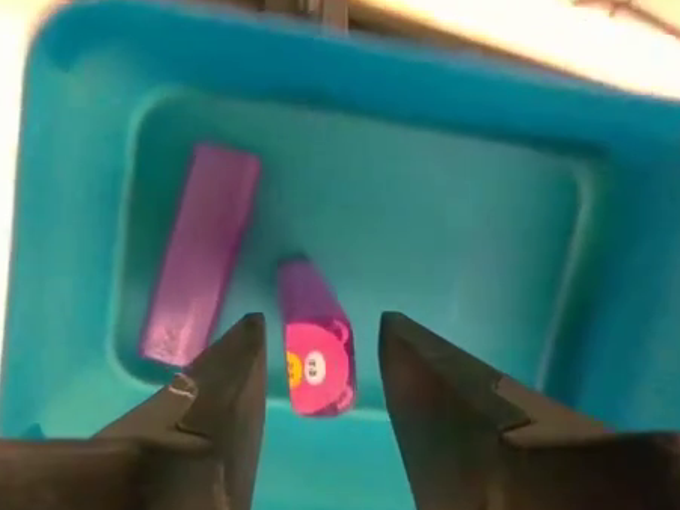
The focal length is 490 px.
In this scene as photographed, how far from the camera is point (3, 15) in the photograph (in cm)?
15.4

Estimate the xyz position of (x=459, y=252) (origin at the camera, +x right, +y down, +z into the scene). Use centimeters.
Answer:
(4.4, -0.1, 19.2)

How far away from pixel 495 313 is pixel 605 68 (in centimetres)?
9.6

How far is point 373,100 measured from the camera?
15.7 centimetres

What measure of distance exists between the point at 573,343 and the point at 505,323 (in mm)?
26

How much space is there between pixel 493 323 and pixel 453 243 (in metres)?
0.04

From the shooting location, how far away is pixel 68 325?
0.463 ft

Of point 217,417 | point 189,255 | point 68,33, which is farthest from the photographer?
point 189,255

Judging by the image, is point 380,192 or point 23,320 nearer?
point 23,320

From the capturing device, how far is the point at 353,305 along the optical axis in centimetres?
18.8

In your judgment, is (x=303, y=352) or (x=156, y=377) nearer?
(x=303, y=352)

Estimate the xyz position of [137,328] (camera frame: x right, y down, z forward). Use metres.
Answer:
(-0.076, 0.027, 0.177)

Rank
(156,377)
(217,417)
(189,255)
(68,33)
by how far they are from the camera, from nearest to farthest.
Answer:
(217,417)
(68,33)
(189,255)
(156,377)

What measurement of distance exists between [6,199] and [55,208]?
0.06 metres

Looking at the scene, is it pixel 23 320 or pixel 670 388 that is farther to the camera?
pixel 670 388

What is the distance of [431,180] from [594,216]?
6.5cm

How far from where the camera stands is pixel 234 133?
17.0 centimetres

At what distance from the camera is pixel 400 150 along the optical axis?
0.18m

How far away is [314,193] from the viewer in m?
0.18

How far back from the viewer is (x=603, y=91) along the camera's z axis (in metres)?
0.12

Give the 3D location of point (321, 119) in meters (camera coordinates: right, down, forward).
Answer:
(-0.007, -0.048, 0.174)

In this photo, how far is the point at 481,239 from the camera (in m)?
0.19
